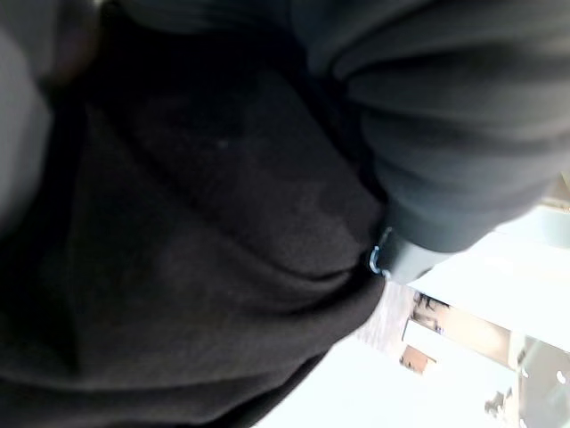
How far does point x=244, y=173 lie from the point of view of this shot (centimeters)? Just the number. 7.3
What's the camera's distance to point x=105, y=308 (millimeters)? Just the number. 77
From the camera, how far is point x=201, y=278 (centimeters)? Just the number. 7.6
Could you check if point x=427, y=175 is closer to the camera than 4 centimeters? no
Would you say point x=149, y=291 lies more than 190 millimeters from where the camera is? no
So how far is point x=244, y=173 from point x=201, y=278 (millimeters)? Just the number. 32
